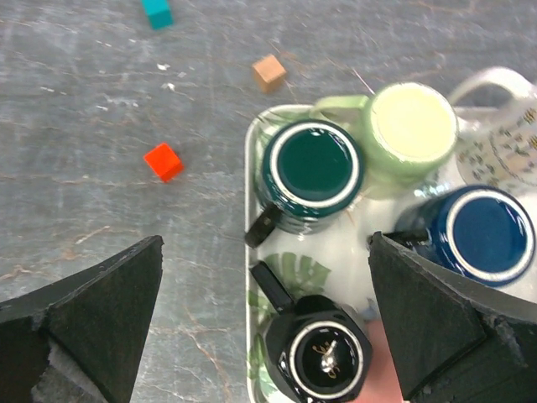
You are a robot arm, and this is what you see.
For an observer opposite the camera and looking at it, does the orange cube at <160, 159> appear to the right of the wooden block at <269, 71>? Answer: Yes.
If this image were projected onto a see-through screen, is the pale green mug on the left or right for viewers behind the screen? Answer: Left.
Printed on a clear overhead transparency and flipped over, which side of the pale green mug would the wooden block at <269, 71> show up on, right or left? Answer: Right.
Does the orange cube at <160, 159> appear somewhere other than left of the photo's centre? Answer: No.
